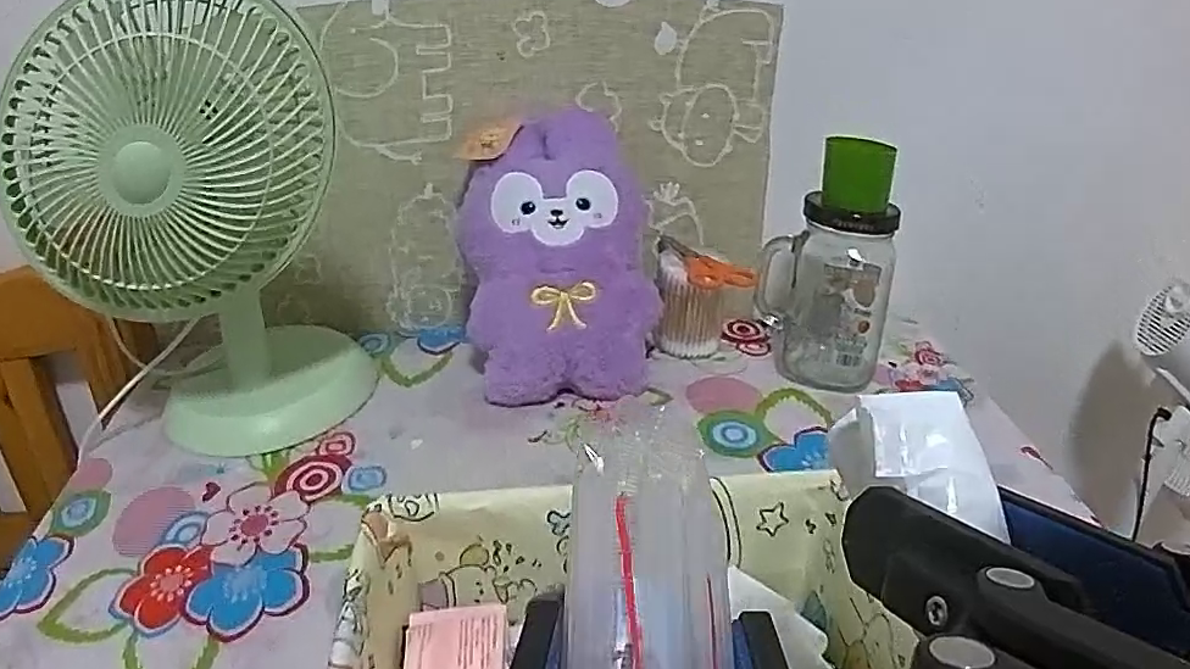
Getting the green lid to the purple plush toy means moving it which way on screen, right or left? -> left
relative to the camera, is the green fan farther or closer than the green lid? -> closer
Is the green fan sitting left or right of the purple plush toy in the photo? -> left
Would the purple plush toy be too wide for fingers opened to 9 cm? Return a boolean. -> True
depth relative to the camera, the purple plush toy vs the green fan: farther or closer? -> farther
